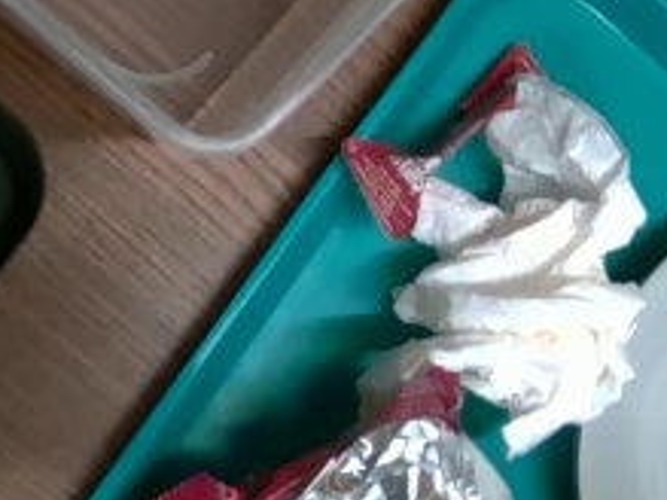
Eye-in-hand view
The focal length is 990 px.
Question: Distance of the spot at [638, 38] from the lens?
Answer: 37.9 centimetres, roughly.

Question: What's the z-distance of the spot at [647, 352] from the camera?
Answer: Depth: 38.0 centimetres.

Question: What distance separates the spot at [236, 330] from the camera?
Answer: Depth: 33.5 centimetres.

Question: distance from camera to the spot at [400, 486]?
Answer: I'd say 29.9 centimetres.

